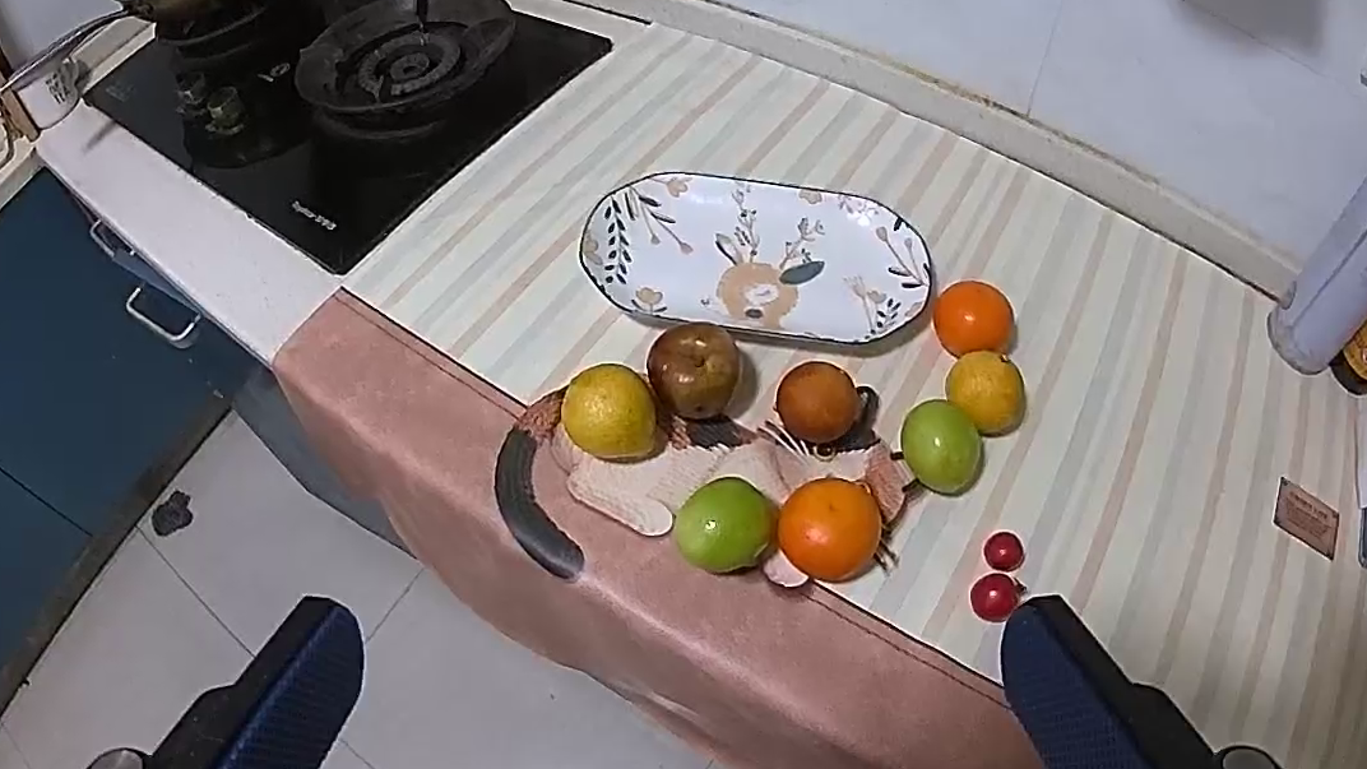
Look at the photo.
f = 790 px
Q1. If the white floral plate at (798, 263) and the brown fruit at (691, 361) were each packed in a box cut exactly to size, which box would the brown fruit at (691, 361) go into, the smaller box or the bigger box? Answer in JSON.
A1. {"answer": "the smaller box"}

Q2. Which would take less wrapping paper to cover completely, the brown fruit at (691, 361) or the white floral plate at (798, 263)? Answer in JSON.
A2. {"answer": "the brown fruit"}

